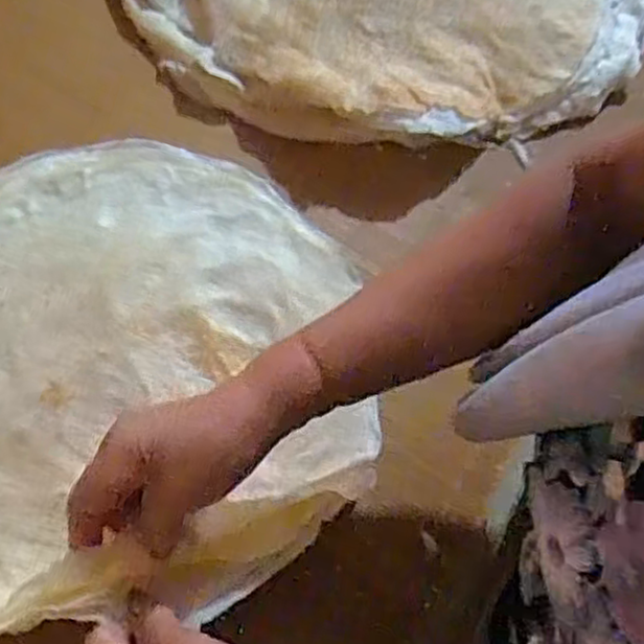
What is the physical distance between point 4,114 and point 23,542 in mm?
332

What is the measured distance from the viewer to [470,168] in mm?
601

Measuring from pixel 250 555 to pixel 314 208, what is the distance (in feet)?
0.867

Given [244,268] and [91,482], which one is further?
[244,268]

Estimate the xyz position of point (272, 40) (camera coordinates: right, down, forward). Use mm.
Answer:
(-42, -231, 572)

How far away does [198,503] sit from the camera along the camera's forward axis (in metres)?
0.391

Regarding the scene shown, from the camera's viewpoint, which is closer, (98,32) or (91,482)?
(91,482)

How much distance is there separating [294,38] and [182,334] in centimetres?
25.9

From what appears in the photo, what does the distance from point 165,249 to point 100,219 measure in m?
0.056

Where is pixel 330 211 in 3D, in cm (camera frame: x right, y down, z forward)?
(0.5, -8.9, 57.4)

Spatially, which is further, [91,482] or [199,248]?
[199,248]

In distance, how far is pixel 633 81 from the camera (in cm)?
65.2

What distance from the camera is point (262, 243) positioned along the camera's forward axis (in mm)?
542

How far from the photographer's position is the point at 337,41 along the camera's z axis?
22.68 inches

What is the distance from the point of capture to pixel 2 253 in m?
0.516

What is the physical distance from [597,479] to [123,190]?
1.282ft

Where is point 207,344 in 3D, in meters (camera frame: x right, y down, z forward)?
(-0.082, 0.014, 0.513)

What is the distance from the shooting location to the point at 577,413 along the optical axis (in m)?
0.310

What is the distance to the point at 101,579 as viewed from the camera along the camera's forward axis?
1.300ft

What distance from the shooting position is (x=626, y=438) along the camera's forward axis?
289 millimetres
